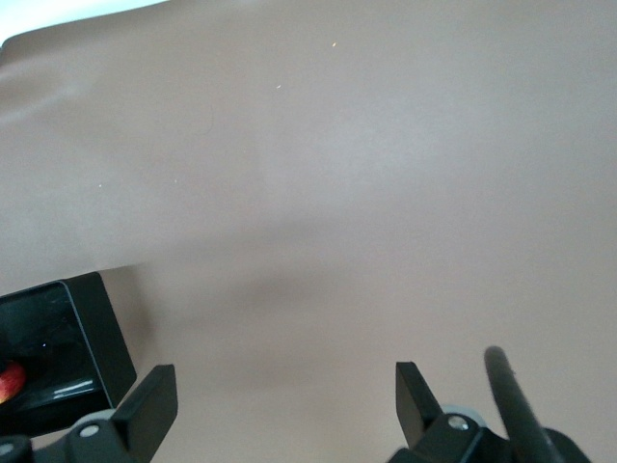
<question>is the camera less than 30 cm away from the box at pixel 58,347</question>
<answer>no</answer>
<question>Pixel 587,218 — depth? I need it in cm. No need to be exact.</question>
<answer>Depth: 63 cm.</answer>
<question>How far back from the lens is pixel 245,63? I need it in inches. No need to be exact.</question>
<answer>Approximately 25 in.</answer>
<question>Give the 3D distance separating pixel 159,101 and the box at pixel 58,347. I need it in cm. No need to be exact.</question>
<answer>It comes to 50 cm.</answer>
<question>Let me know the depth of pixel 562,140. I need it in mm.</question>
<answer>About 615 mm.</answer>
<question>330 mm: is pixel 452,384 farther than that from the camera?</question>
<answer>yes</answer>
